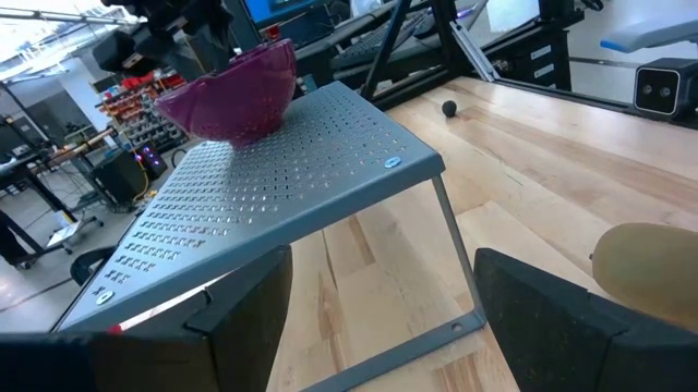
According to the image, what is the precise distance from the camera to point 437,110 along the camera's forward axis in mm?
611

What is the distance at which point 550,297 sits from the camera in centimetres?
7.3

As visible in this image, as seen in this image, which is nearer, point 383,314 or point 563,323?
point 563,323

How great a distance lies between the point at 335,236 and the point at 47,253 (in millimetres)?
3514

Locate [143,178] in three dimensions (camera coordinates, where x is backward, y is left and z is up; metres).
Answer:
(-3.216, 1.914, 0.196)

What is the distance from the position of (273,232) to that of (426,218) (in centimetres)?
23.7

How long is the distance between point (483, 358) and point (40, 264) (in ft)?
11.918

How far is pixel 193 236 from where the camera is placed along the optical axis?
0.646 ft

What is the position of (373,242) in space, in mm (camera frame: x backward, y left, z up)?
(-377, -23, -46)

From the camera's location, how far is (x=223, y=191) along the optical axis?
242 mm

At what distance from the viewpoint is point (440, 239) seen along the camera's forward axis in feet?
1.125

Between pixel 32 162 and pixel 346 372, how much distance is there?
3485 millimetres

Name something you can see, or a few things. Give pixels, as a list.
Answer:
- rack (283,186)

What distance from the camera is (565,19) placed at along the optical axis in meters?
0.771

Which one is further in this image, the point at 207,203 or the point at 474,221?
the point at 474,221

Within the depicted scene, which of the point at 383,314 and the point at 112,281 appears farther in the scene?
the point at 383,314

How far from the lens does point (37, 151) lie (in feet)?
8.875

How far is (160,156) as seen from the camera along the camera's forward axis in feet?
11.403
